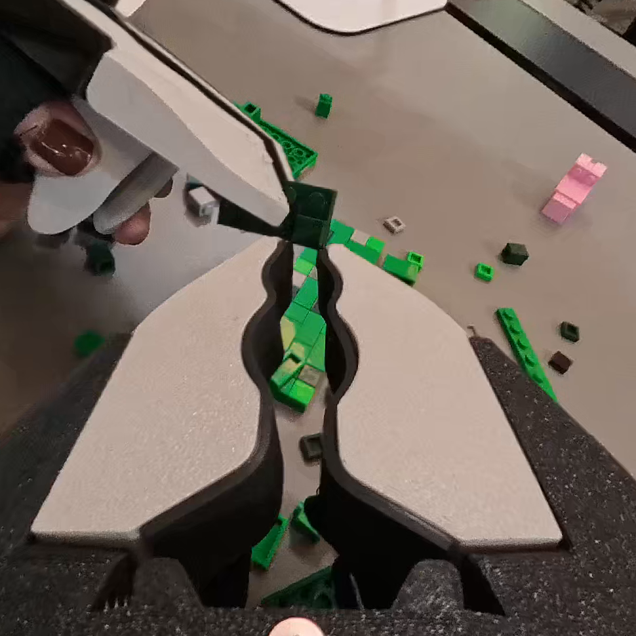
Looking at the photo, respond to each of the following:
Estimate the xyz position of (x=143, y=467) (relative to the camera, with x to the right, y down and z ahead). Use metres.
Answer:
(-0.024, 0.020, 0.071)

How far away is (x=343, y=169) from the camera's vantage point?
11.24 inches

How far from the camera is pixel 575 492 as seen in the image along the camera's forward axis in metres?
0.071

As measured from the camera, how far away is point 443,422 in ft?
0.262

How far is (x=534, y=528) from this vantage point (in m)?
0.067

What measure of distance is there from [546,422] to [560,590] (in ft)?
0.083

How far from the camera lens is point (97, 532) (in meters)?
0.064

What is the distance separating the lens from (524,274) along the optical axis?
272 millimetres

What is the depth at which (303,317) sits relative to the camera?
0.214 meters

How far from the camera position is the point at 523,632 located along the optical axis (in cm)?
5.3

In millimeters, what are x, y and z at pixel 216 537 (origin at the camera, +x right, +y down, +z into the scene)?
(-13, 29, 70)

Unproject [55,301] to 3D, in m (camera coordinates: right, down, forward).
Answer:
(-0.100, -0.006, 0.196)

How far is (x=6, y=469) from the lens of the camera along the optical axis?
2.76 inches
